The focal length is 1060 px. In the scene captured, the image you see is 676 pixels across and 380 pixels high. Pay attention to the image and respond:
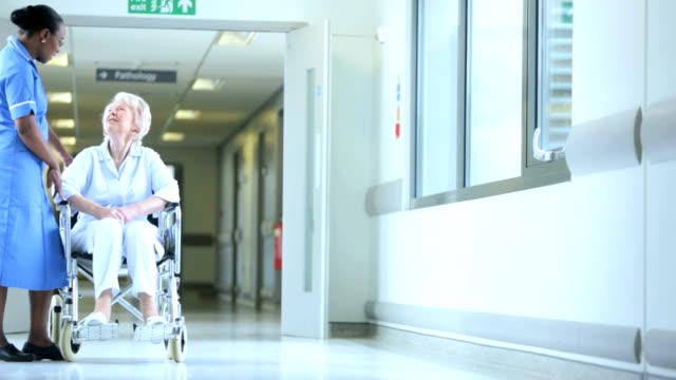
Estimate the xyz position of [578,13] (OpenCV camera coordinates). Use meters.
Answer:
(0.90, -0.66, 3.95)

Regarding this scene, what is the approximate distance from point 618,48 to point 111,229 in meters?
2.15

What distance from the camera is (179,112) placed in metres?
15.9

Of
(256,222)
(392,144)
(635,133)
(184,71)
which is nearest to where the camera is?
(635,133)

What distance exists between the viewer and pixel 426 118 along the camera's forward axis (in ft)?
21.6

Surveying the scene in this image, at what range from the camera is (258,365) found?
14.6 feet

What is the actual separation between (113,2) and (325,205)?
77.9 inches

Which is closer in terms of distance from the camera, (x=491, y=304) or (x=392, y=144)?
(x=491, y=304)

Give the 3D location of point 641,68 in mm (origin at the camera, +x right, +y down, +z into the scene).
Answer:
(975, -392, 3389)

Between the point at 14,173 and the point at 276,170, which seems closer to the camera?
the point at 14,173

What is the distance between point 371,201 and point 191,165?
14.6 meters

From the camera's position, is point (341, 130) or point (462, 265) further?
point (341, 130)

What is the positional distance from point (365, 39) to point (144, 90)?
6.64m

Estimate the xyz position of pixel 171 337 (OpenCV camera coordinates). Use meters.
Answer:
(-0.70, 0.62, 4.42)

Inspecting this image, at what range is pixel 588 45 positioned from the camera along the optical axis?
12.6 feet

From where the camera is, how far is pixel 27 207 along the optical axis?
14.7 ft

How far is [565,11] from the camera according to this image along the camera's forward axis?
448 cm

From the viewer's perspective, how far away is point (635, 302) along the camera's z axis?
3.39 meters

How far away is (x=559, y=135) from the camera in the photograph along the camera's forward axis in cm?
455

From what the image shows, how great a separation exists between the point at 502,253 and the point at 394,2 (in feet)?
8.96

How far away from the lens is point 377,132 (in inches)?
291

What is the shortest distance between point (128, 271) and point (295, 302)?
2.63 meters

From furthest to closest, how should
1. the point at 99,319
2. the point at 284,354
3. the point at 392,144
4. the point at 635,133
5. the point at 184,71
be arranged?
the point at 184,71, the point at 392,144, the point at 284,354, the point at 99,319, the point at 635,133
